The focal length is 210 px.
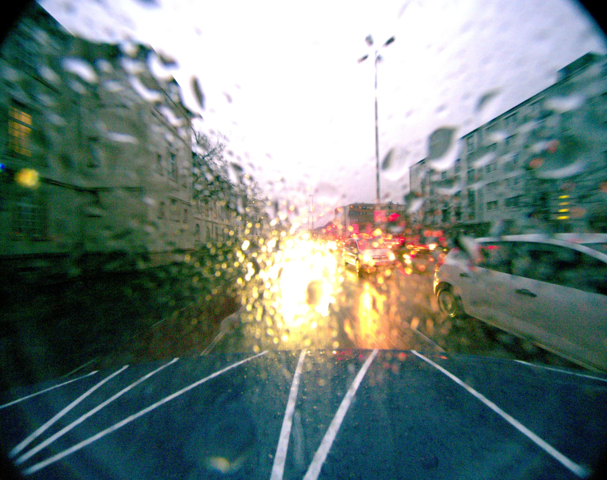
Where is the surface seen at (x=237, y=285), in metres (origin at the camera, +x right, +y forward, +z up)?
(-2.70, 8.55, -1.72)

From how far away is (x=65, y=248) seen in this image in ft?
38.0

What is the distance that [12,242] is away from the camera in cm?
940

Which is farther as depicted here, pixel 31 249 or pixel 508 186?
pixel 508 186

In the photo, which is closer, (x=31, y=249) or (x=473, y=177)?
(x=31, y=249)

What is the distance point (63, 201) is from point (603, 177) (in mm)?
43039

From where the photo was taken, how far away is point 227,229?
135ft

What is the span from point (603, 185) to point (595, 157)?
2910mm

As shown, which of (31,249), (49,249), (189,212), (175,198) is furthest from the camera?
(189,212)

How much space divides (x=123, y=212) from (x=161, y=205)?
2.08 metres

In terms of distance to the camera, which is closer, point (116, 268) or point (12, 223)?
point (12, 223)

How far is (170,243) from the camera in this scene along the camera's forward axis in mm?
14929

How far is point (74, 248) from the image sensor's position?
1207 centimetres

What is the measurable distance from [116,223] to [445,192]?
40.1 metres

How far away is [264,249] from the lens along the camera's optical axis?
43.2 meters

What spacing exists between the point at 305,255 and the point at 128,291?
1153cm

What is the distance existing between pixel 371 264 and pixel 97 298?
32.4ft

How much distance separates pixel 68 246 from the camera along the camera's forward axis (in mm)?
11745

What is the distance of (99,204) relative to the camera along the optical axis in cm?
1245

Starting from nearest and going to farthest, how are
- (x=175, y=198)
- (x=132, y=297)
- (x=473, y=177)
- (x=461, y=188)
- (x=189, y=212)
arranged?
(x=132, y=297)
(x=175, y=198)
(x=189, y=212)
(x=473, y=177)
(x=461, y=188)

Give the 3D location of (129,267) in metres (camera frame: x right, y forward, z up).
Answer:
(-9.28, 11.28, -1.34)

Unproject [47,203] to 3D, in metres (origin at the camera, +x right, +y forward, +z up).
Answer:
(-12.99, 10.76, 1.97)

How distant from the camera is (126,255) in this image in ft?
41.0
